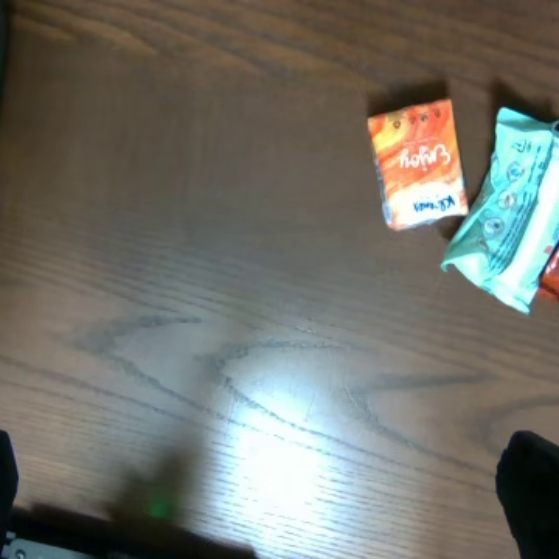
Give the true size of the package seen at x=415, y=142 along its longest axis.
a: 12 cm b: 31 cm c: 19 cm d: 7 cm
Answer: d: 7 cm
Calculate the distance from the mint-green packet seen at x=547, y=162 to the package seen at x=415, y=142.
a: 4 cm b: 8 cm
Answer: b: 8 cm
How wide is the package seen at x=415, y=142, for grasping purposes?
a: 5 cm b: 3 cm
Answer: a: 5 cm
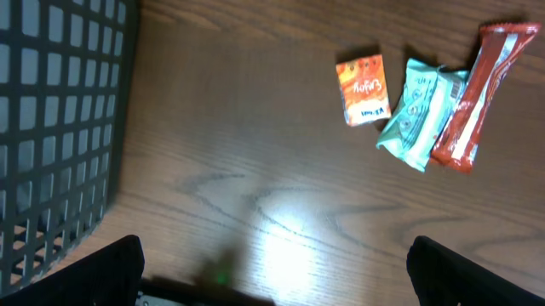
Calculate the distance from the long red packet seen at x=506, y=37 to the package seen at x=360, y=72.
a: 16 cm b: 7 cm
Answer: a: 16 cm
